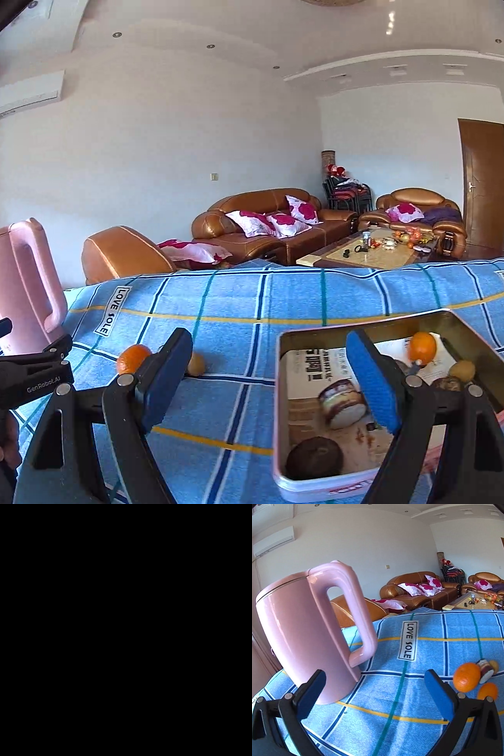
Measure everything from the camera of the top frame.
the cut purple fruit at (342, 403) observed depth - 13.8 cm
the loose orange at (131, 357) or point (211, 184) nearer camera - the loose orange at (131, 357)
front-most of the dark round fruit at (313, 458), the brown fruit at (461, 371) - the dark round fruit
point (148, 191) distance from viewpoint - 217.2 cm
point (136, 88) camera range - 182.5 cm
point (291, 417) distance to camera - 16.3 cm
